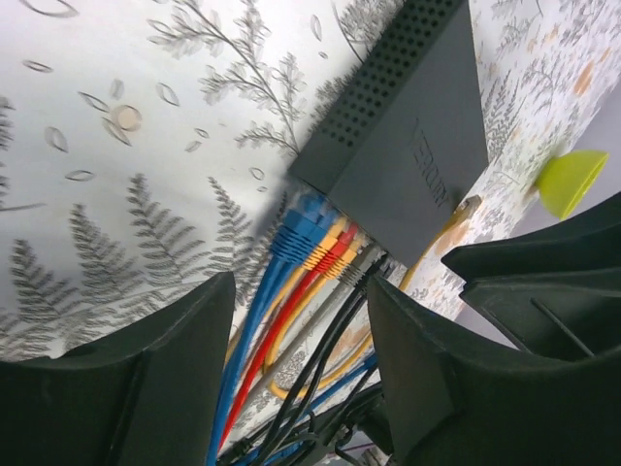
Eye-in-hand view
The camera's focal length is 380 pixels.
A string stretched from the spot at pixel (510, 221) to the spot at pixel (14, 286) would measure 0.651 m.
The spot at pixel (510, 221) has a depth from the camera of 0.608 m.
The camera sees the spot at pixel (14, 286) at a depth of 0.113 m.
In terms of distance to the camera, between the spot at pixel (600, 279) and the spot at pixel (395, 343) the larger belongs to the spot at pixel (600, 279).
